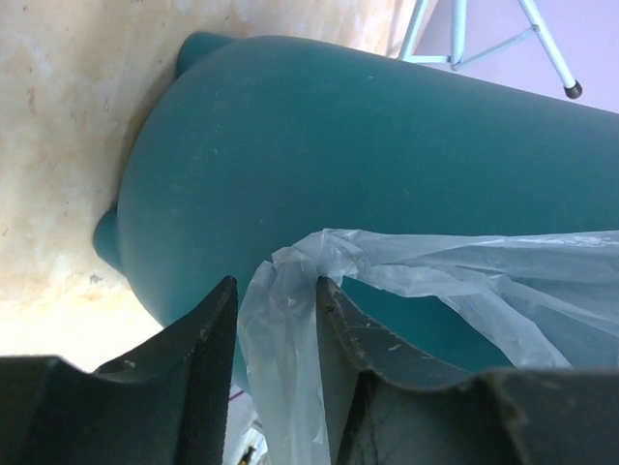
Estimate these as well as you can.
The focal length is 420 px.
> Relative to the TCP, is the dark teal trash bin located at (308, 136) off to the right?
Yes
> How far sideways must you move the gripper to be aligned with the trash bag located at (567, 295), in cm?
Right: 9.2 cm
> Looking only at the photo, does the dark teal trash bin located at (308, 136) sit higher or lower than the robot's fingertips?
Higher
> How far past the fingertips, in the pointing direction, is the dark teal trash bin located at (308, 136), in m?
0.059 m
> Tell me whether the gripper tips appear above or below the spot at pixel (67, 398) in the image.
Above
